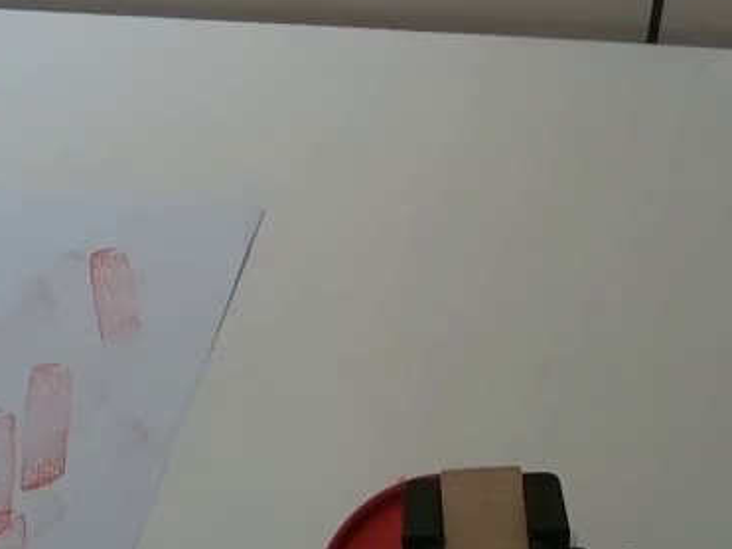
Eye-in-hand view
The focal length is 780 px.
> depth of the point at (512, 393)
0.228 m.
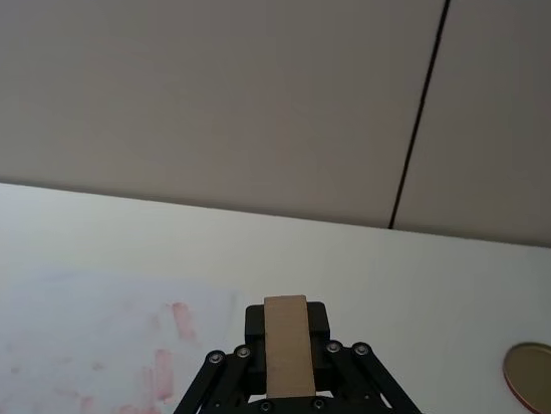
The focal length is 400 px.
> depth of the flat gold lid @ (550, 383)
0.300 m.
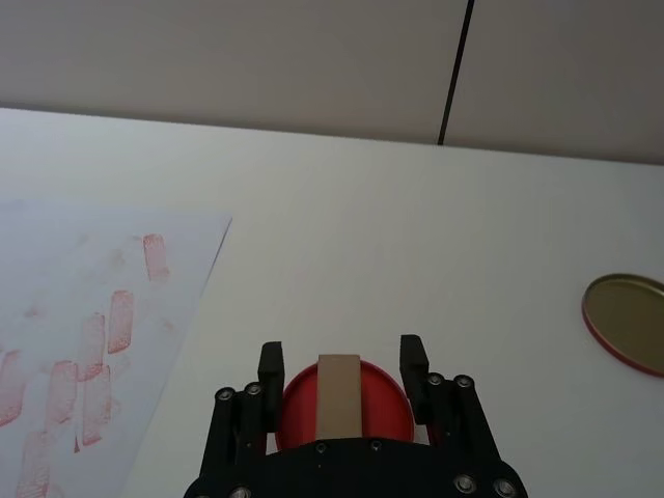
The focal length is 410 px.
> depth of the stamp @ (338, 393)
0.157 m.
